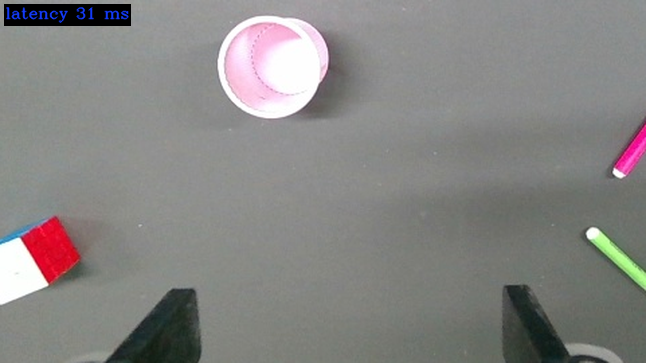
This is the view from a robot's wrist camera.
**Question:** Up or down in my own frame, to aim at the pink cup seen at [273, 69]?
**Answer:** Up

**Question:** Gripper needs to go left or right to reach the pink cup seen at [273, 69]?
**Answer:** Left

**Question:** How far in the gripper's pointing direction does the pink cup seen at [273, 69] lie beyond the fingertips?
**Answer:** 39.0 cm

